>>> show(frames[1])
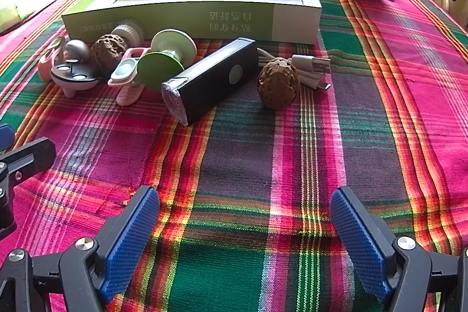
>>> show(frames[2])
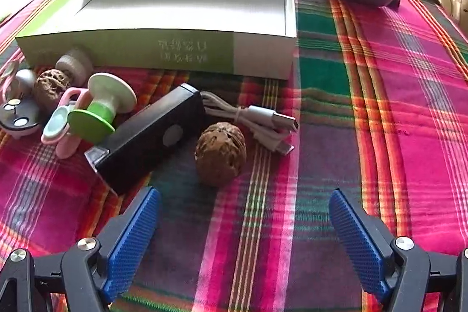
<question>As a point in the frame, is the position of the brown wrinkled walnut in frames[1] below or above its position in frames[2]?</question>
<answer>Above</answer>
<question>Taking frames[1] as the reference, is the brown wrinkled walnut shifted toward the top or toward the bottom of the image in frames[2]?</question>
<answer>Toward the bottom</answer>
